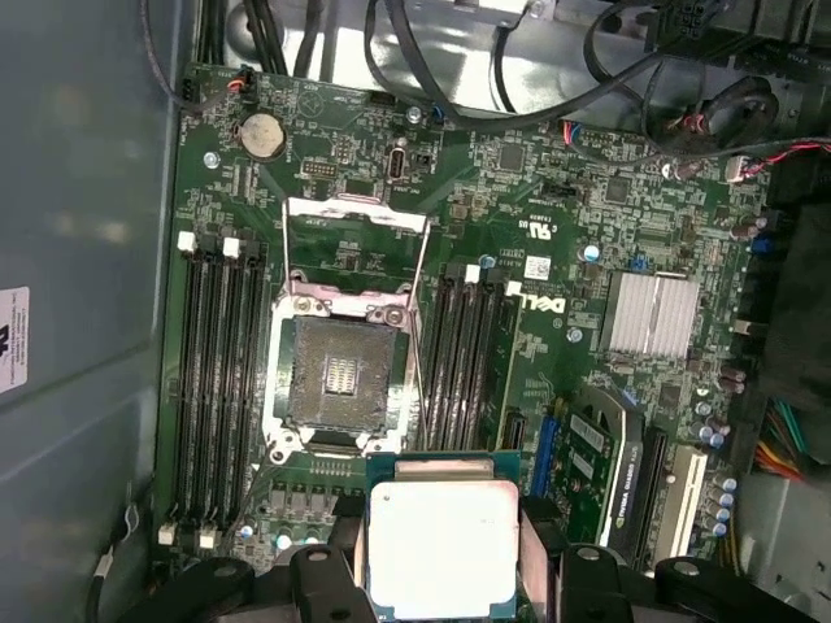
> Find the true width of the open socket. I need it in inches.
around 2.9in
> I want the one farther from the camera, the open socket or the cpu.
the open socket
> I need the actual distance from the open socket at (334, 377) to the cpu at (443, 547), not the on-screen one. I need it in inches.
around 5.4in
